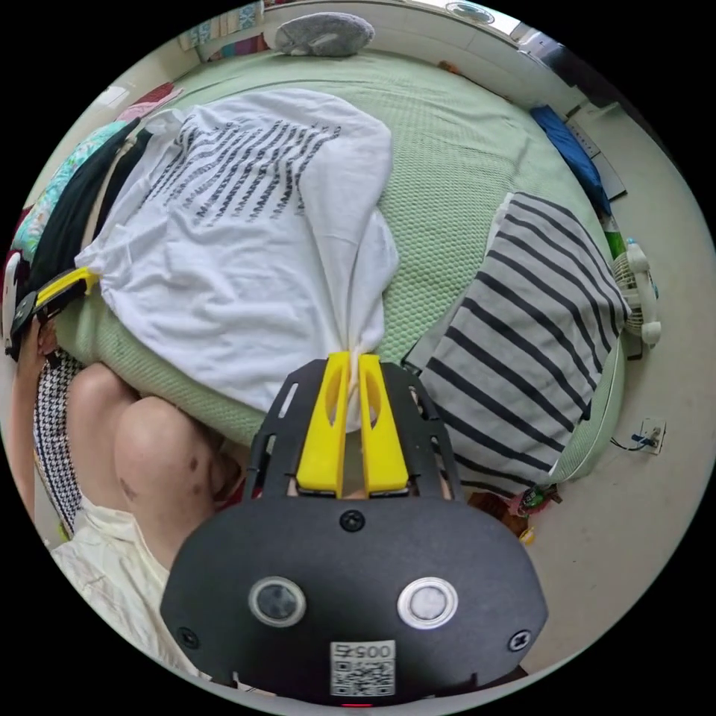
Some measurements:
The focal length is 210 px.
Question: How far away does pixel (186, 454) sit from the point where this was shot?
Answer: 17.5 cm

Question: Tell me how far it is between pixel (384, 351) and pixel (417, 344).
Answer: 3.1 cm

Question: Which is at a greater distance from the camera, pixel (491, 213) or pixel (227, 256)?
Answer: pixel (491, 213)

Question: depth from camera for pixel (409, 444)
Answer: 7.0 cm

